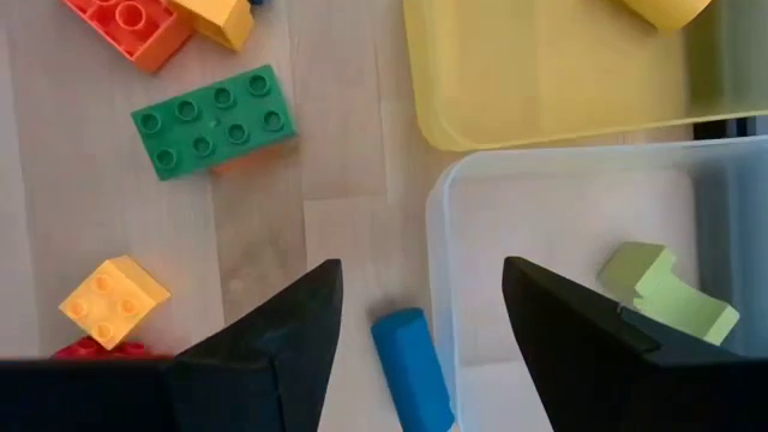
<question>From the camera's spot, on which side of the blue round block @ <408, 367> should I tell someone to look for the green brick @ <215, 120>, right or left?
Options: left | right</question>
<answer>left</answer>
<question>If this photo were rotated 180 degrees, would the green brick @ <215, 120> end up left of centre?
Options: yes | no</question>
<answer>no</answer>
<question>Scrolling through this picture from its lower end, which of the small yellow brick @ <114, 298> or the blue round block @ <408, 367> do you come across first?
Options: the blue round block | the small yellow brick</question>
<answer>the blue round block</answer>
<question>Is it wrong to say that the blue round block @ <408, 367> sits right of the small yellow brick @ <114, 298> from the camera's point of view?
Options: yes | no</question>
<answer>no</answer>
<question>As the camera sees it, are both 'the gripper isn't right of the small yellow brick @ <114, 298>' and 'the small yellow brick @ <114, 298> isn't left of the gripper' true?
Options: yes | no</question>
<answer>no</answer>
